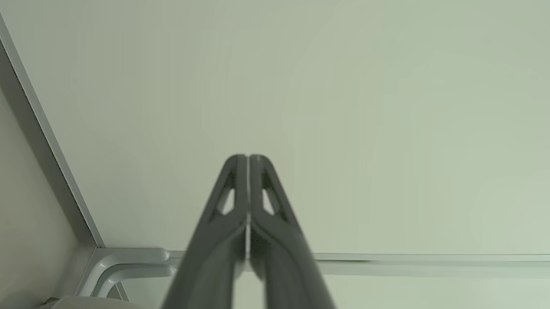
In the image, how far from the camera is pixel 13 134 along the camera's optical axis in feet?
2.17

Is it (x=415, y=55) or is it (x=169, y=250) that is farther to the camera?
(x=169, y=250)

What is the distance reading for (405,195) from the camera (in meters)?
0.75

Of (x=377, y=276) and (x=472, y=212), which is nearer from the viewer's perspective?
(x=472, y=212)

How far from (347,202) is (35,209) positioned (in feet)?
2.12

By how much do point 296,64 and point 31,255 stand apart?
64.9cm

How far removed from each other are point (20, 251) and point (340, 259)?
679mm

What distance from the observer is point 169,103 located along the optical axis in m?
0.63

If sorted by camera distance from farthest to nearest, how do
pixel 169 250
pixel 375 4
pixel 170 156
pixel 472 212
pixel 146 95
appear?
1. pixel 169 250
2. pixel 472 212
3. pixel 170 156
4. pixel 146 95
5. pixel 375 4

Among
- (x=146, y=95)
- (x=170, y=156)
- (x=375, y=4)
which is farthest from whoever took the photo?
(x=170, y=156)

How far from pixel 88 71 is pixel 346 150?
18.43 inches

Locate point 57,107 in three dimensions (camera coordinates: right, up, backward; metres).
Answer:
(-0.391, 0.084, -0.629)

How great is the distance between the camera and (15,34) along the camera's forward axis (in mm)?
547

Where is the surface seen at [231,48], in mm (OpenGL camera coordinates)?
(-67, 165, -570)

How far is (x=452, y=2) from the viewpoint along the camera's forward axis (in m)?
0.53

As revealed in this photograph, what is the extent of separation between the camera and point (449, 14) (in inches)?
21.13

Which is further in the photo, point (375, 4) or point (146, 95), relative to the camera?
point (146, 95)

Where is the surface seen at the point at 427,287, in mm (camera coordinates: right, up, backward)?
(359, -315, -919)

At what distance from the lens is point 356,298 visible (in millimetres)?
957

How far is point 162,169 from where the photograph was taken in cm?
71.7

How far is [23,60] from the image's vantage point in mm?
575

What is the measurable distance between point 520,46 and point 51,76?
28.91 inches

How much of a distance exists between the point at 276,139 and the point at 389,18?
268 mm
